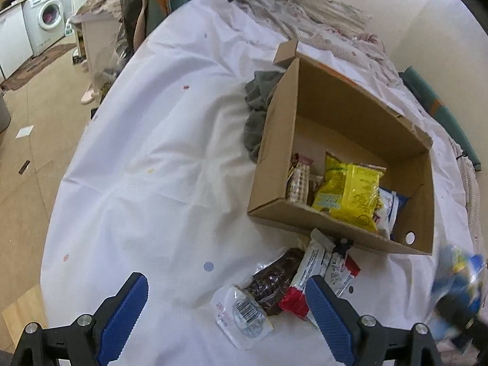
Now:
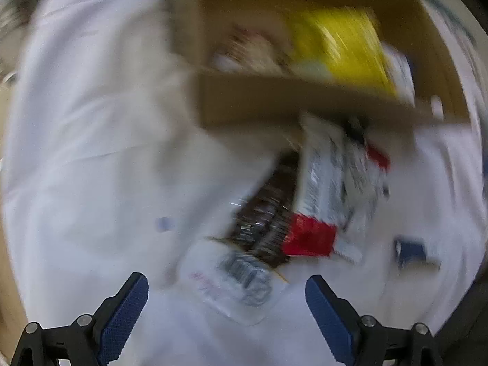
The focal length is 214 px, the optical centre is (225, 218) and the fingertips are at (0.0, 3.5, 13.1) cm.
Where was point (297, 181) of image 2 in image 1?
[298, 269]
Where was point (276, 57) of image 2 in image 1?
[311, 182]
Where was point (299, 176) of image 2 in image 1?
[300, 266]
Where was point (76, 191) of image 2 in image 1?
[148, 216]
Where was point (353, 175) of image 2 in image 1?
[331, 273]
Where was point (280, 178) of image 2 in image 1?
[287, 263]
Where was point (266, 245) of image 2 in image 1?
[268, 300]
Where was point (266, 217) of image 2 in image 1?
[274, 284]
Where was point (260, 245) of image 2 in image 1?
[264, 299]
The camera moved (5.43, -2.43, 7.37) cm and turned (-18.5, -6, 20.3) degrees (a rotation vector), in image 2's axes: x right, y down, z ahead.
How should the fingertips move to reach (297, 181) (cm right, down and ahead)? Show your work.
Same point in image 1: (298, 269)
Lens distortion: too large to triangulate
Depth: about 14.0 cm
Right of the camera: about 4.9 cm
Down from the camera: about -2.5 cm
From the fingertips = (right, down, depth) - fingertips = (4.9, -2.5, 14.0) - (0.0, 3.5, 13.1) = (4.9, -6.0, 0.9) cm
Would closing now pinch that exact spot? no
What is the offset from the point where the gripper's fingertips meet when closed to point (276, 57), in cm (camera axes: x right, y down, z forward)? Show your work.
Same point in image 1: (311, 182)
Lens distortion: too large to triangulate
Depth: about 14.8 cm
Right of the camera: about 4.6 cm
Down from the camera: about -14.4 cm
From the fingertips = (right, down, depth) - fingertips = (4.6, -14.4, 14.8) - (0.0, 3.5, 13.1) = (4.6, -17.9, 1.7) cm
Would closing now pinch that exact spot? no
